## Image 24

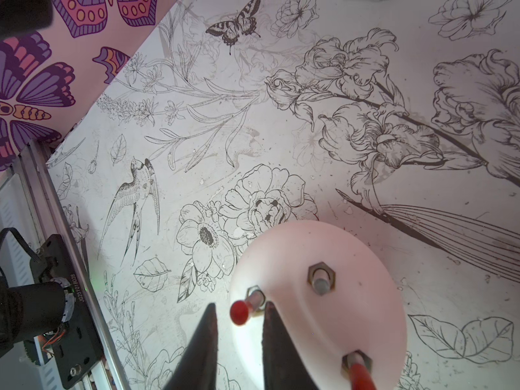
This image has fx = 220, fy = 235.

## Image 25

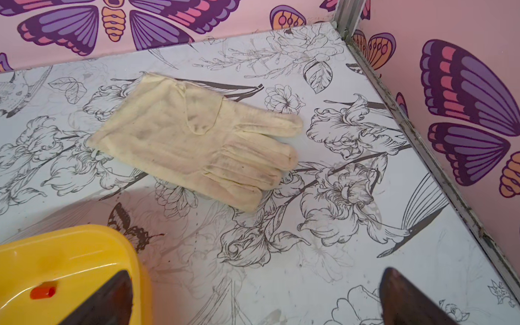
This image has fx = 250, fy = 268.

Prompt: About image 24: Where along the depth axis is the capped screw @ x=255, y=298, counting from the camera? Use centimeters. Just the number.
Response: 12

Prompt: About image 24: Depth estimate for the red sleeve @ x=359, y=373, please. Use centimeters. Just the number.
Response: 10

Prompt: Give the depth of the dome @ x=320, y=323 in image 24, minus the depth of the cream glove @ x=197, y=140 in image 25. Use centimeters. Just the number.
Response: -20

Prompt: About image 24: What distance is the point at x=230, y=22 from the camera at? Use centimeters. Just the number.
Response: 31

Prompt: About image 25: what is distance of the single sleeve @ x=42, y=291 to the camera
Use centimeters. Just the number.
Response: 23

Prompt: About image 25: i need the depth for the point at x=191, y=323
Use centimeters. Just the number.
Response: 23

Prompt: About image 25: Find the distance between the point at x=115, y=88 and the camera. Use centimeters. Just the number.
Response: 36

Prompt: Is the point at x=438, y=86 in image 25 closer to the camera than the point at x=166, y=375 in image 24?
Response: no

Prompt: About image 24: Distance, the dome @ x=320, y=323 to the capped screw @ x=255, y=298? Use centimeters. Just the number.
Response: 3

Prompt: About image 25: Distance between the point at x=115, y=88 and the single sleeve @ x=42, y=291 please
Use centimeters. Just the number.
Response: 25

